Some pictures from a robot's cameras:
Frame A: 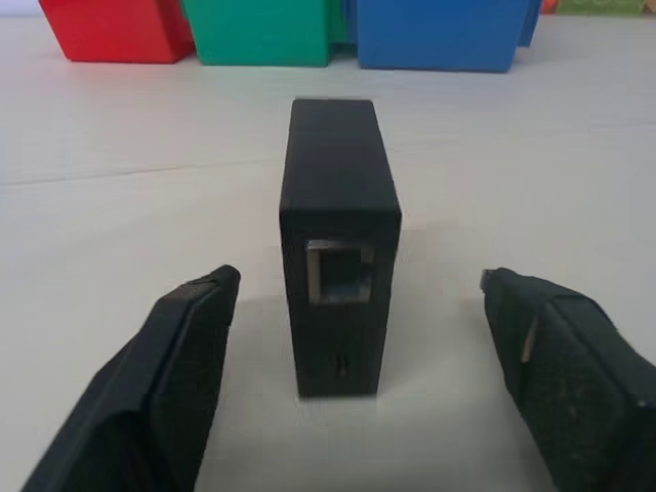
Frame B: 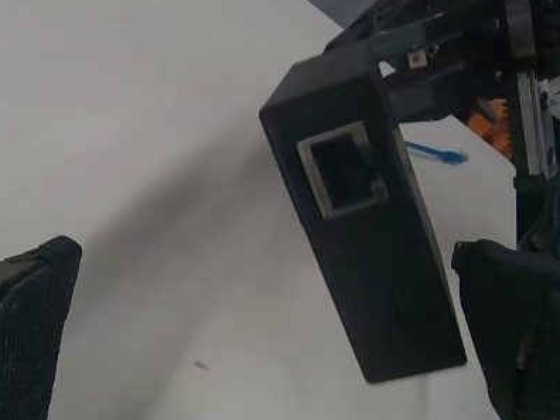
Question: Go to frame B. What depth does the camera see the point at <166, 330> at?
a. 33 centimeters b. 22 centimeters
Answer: b

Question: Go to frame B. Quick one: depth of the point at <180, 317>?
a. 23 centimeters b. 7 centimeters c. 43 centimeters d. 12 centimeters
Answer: a

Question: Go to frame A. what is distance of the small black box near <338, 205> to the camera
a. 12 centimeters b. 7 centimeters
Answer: b

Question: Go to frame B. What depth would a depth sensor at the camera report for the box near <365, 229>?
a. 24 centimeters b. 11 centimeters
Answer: b

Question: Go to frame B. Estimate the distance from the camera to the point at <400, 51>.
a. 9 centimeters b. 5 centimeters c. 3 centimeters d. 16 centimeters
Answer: d

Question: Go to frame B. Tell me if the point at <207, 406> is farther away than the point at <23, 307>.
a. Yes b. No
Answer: a

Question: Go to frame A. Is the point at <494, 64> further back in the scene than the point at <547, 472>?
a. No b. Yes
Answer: b

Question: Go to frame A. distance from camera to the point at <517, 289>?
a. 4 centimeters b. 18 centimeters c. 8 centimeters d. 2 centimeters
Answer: c

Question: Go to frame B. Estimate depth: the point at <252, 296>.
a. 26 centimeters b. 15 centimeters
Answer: a

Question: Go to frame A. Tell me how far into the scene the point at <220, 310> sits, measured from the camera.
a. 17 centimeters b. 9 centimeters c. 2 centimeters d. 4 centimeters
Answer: b

